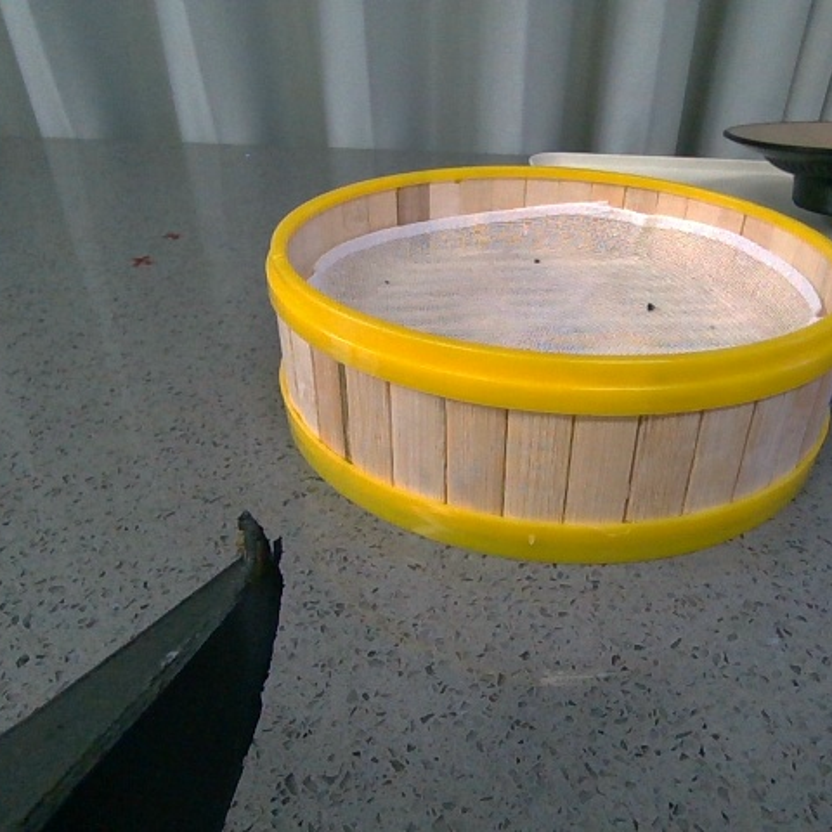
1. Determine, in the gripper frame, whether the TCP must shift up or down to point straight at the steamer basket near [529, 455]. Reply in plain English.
In gripper coordinates, the vertical direction toward the steamer basket near [529, 455] is down.
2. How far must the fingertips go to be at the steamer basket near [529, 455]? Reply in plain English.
Right now, the steamer basket near [529, 455] is 0.089 m from the gripper tips.
